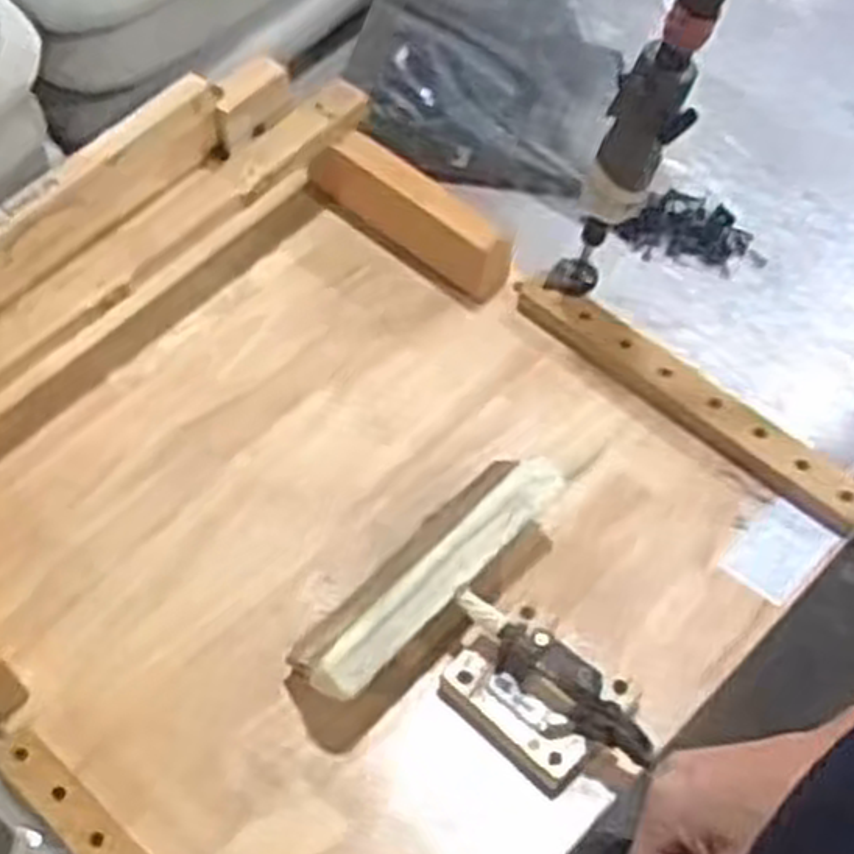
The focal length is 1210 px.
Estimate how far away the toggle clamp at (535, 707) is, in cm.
76.8
